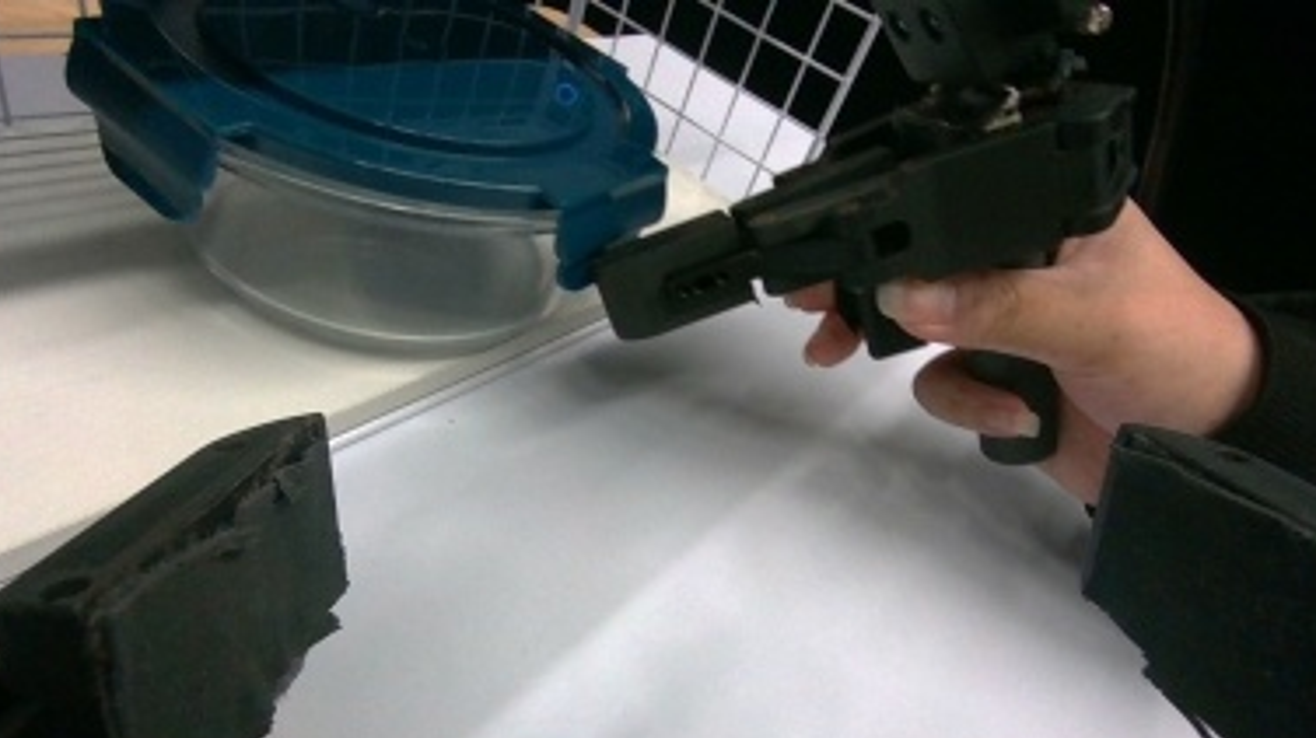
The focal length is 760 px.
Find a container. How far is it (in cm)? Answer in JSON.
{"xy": [372, 264], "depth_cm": 21.7}
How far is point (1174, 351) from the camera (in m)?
0.215
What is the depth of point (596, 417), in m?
0.256
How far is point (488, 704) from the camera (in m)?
0.175
